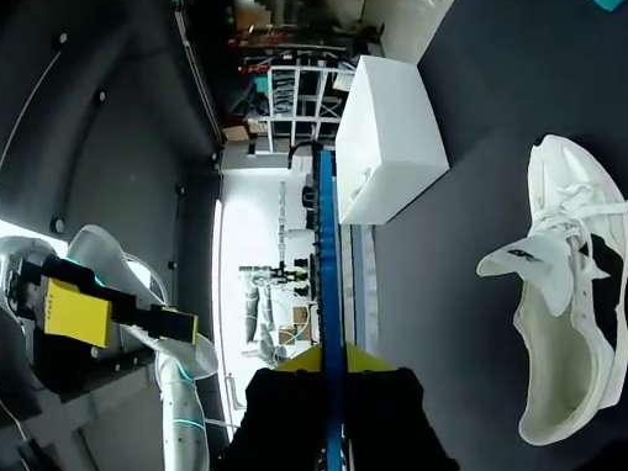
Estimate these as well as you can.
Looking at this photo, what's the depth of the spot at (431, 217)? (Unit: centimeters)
around 49.9 centimeters
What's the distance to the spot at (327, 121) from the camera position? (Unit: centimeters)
around 401.6 centimeters
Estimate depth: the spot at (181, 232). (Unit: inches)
around 183.4 inches
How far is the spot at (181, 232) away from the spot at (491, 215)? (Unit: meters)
around 5.209 meters
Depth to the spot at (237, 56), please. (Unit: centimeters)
around 267.9 centimeters
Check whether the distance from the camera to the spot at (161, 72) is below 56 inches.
no
